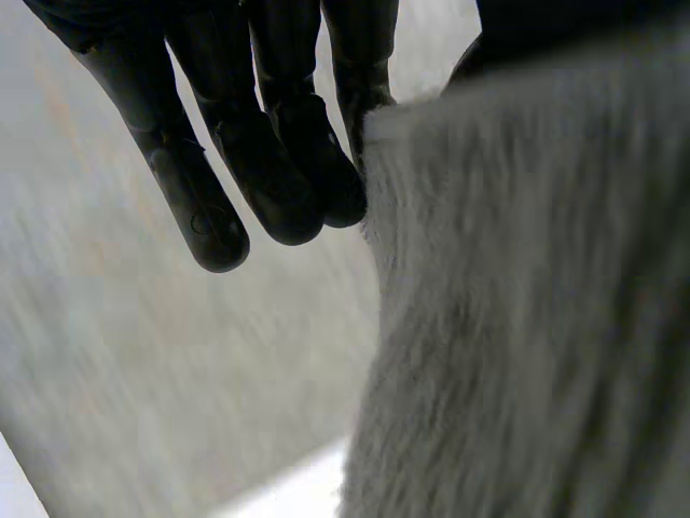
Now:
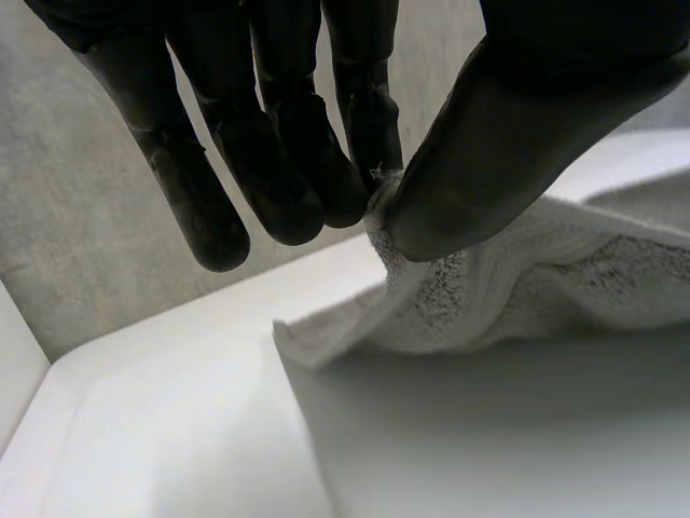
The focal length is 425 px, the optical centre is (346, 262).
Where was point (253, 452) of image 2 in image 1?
out of view
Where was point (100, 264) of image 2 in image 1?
[150, 475]
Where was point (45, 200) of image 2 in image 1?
[94, 417]
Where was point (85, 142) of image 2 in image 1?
[132, 352]
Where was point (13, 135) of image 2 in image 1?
[64, 358]
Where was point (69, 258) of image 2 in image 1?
[118, 474]
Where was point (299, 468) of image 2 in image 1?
out of view
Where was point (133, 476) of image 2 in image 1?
out of view
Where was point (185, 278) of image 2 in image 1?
[239, 476]
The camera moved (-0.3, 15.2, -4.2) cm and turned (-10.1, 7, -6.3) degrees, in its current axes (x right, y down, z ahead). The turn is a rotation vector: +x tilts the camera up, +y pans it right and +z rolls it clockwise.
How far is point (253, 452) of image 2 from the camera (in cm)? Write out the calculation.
Match in image 1: out of view, so can't triangulate
Estimated depth ~ 32.0 cm
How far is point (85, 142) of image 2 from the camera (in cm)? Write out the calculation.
Match in image 1: (132, 352)
Lens distortion: small
Without the rotation = (132, 352) rotated by (10.1, -7, 6.3) degrees = (62, 251)
Parallax in y = 251 - 142 = 109 px
Pixels from centre = 251 - 262 = -11 px
Depth = (focal length * move down - pixels from centre * move ahead) / parallax = (425 * 15.2 - (-11) * (-4.2)) / 109 = (6460 - 46.2) / 109 = 6413.8 / 109 = 58.8 cm
